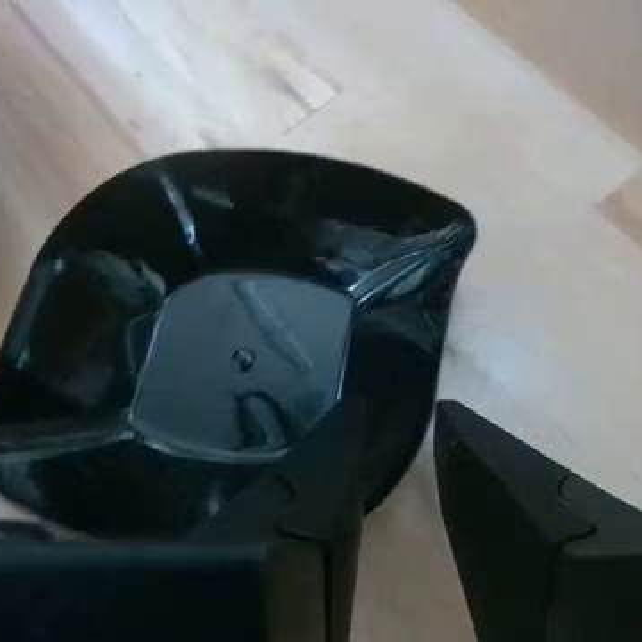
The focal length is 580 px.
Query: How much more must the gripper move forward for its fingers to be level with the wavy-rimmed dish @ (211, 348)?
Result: 1.4 centimetres.
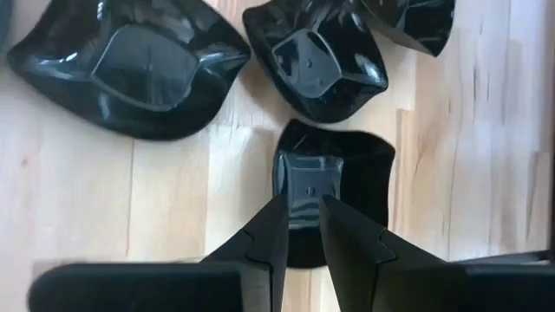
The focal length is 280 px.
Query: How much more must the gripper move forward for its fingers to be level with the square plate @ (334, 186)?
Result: 7.7 centimetres.
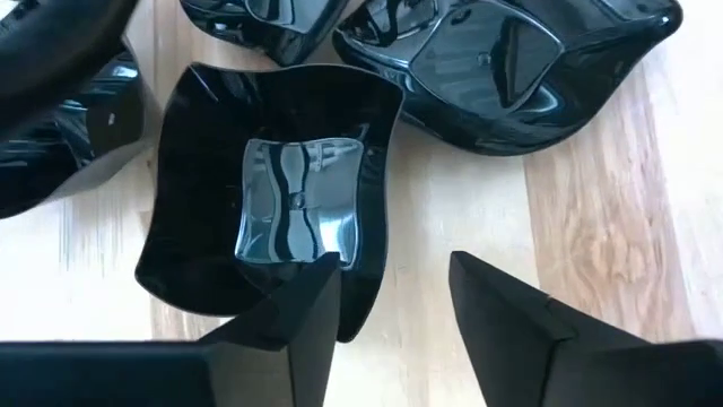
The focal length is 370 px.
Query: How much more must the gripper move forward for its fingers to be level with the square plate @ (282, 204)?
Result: 5.2 centimetres.
